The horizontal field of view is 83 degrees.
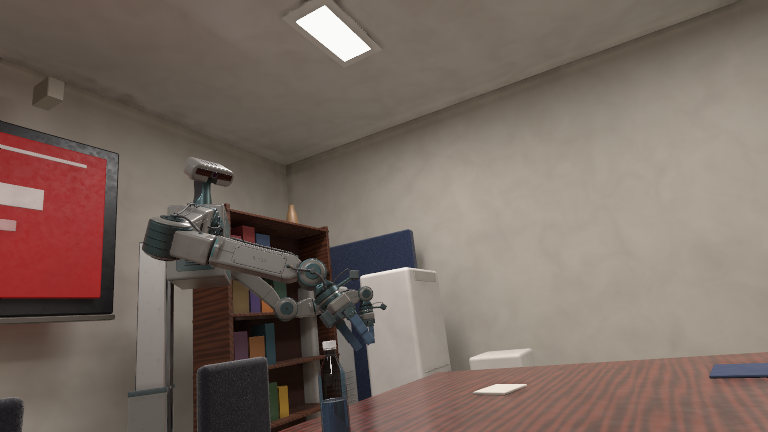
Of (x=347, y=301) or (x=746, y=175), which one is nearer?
(x=347, y=301)

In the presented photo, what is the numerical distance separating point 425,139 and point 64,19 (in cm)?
373.4

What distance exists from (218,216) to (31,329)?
3.115 m

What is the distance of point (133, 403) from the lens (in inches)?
55.42

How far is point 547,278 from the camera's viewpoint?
4.524 m

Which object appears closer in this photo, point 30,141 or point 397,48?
point 30,141

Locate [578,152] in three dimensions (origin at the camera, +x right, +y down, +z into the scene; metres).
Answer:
(2.049, -0.669, 4.573)

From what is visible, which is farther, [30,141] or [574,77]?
[574,77]

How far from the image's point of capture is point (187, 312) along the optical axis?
4657 mm

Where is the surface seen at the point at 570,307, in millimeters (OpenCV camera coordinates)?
(1878, 921, 4372)

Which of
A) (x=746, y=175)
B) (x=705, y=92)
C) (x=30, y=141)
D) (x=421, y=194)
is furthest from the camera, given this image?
(x=421, y=194)

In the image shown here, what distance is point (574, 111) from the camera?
466.0cm

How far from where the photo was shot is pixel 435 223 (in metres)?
5.258

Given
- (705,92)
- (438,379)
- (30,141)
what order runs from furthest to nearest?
(705,92)
(30,141)
(438,379)

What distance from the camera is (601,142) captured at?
447.7 centimetres

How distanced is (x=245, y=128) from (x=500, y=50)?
3113mm

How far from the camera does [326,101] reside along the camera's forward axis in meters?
4.977

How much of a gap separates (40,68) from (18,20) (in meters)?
0.645

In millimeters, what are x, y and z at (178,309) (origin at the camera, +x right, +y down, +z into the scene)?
(-2165, 985, 4574)

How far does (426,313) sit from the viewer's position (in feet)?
13.570

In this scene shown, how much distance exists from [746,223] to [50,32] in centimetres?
602.9

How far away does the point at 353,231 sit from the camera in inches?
229.84

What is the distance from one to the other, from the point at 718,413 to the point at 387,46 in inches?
150.18
